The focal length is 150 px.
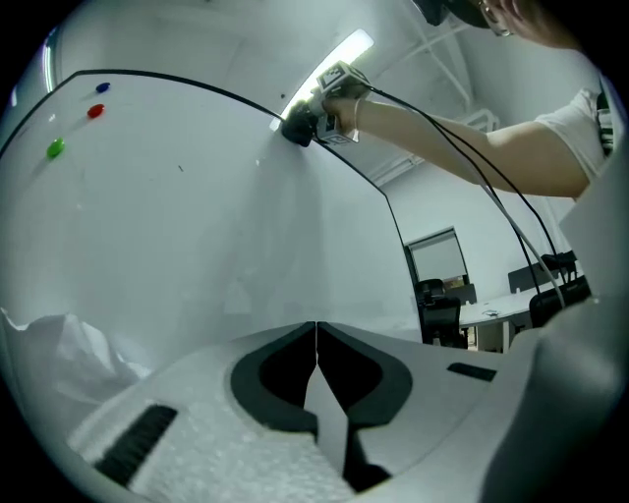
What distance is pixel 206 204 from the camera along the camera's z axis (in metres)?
0.14

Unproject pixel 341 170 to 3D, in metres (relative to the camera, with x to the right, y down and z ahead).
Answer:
(0.081, -0.250, 0.418)

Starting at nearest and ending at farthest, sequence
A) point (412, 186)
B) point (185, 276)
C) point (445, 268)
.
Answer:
point (185, 276)
point (445, 268)
point (412, 186)

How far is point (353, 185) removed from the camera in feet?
1.44

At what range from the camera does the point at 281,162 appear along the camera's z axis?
24.5 centimetres

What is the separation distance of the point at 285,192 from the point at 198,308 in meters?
0.20

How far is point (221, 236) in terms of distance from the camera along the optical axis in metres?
0.14

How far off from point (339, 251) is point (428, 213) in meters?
2.28

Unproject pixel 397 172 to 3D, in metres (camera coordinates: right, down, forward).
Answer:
(1.240, -1.197, 1.911)

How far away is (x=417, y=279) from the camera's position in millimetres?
2008

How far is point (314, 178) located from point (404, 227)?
226.9 centimetres

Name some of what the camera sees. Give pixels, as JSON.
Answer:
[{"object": "board", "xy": [177, 226]}]

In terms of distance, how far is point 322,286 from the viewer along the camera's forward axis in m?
0.22

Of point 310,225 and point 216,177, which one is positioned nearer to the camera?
point 216,177

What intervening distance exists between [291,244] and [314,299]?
8.5 centimetres

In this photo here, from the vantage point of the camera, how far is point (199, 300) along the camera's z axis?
11.2 cm

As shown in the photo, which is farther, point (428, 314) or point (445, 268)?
point (445, 268)

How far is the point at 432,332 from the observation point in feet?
3.60
